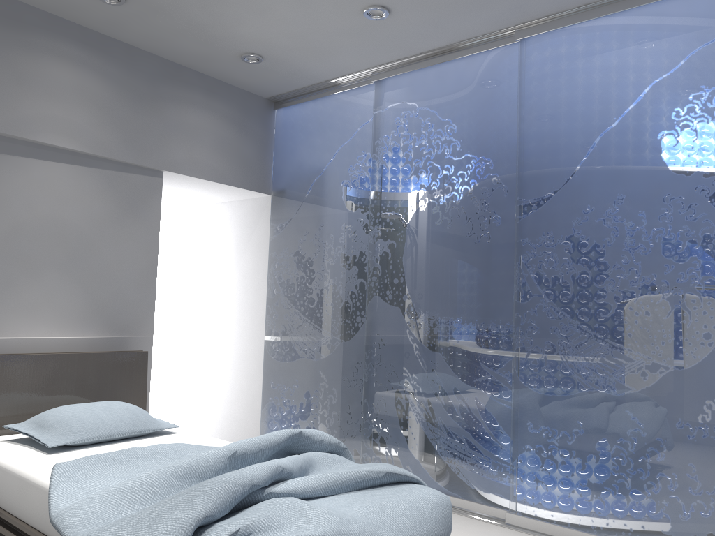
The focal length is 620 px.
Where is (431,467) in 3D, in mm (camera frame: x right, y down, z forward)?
(441, 1186, 3671)

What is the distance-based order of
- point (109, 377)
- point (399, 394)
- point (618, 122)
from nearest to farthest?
1. point (618, 122)
2. point (109, 377)
3. point (399, 394)

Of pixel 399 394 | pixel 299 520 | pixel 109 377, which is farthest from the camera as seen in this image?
pixel 399 394

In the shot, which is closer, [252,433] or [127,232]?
[127,232]

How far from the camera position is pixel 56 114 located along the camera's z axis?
3.56 m

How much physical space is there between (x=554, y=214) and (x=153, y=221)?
8.26 feet

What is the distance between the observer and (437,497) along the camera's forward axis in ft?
7.61

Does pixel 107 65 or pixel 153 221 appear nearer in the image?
pixel 107 65

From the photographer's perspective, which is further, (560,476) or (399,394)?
(399,394)

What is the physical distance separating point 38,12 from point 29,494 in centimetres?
261

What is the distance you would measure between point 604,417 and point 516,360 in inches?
20.7

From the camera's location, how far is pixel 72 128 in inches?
143

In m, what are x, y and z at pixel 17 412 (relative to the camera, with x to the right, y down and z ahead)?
(-1.76, 0.75, 3.21)

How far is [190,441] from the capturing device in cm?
314

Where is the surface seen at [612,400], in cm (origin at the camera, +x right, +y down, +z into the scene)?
(124, 65, 301)

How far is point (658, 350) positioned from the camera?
2.89 metres

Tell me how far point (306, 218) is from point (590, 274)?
215cm

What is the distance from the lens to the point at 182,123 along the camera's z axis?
13.9ft

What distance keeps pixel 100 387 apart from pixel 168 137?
1.68m

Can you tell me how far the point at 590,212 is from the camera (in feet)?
10.3

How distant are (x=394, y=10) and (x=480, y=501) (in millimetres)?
2744

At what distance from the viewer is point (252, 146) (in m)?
4.72

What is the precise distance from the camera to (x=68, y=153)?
366cm
